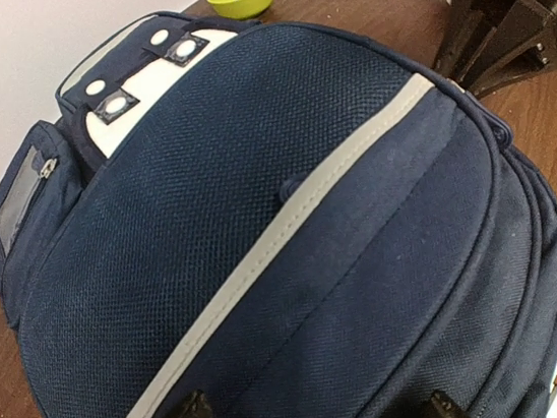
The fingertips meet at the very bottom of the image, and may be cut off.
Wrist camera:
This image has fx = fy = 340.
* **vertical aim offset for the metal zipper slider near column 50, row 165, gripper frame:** up 5.6 centimeters
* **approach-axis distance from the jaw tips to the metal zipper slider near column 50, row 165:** 10.9 centimeters
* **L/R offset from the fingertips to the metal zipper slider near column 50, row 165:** left 16.9 centimeters
